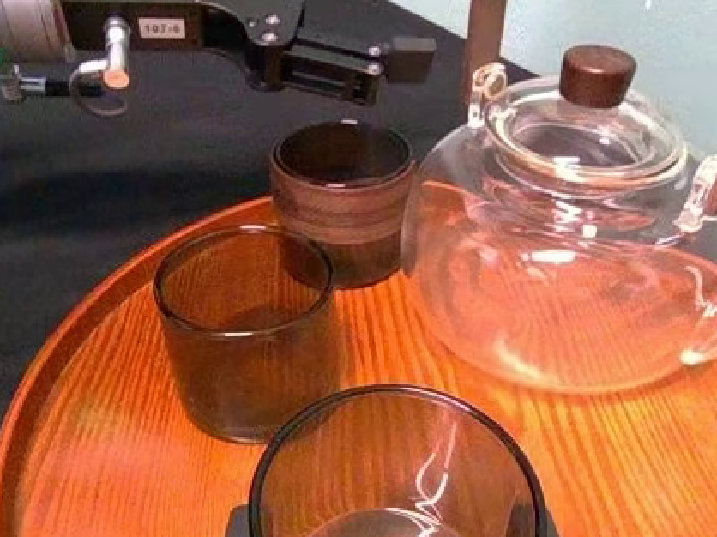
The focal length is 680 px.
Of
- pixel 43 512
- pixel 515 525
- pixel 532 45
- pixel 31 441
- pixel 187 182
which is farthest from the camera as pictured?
pixel 532 45

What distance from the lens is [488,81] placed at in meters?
0.301

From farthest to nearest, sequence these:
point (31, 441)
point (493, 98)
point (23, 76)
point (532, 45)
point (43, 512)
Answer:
point (532, 45) → point (23, 76) → point (493, 98) → point (31, 441) → point (43, 512)

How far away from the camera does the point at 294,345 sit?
241 mm

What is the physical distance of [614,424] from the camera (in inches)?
10.54

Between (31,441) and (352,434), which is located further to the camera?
(31,441)

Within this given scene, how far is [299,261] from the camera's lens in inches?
11.16

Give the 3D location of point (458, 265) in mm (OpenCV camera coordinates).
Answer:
(40, -1, 273)

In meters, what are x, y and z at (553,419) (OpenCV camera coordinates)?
(0.080, 0.062, 0.271)

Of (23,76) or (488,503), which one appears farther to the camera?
(23,76)

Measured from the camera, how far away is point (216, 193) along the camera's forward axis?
424 mm

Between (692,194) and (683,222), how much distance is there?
0.40 inches

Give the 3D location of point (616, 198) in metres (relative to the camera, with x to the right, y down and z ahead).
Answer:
(0.094, -0.025, 0.247)

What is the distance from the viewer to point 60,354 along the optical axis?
0.294 metres

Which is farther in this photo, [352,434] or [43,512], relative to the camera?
[43,512]

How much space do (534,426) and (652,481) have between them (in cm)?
4.8

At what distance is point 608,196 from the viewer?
0.247 metres

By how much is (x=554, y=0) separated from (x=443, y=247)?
36.1cm

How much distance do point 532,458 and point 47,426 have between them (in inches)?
7.64

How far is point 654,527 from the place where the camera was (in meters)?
0.230

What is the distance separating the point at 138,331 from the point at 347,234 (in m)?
0.108

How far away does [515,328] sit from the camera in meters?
0.265

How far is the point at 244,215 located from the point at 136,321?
8.9cm
